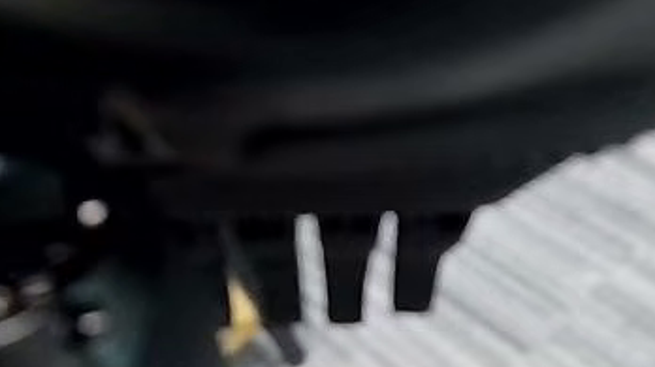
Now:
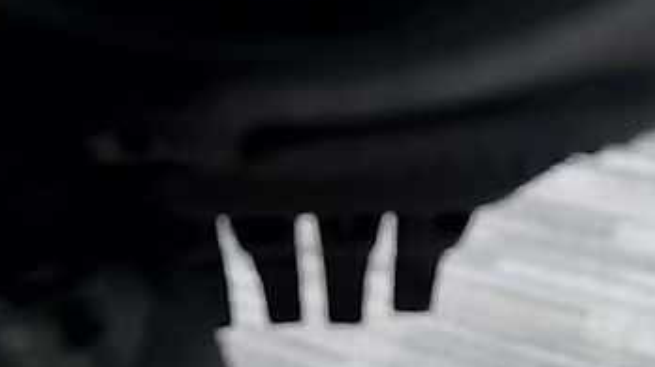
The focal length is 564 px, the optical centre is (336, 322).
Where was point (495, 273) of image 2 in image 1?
out of view
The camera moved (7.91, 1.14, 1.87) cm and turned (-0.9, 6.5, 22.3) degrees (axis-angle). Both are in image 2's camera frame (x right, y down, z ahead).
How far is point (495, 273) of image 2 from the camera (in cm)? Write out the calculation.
Match in image 1: out of view, so can't triangulate
Depth by eye ≈ 59.7 cm
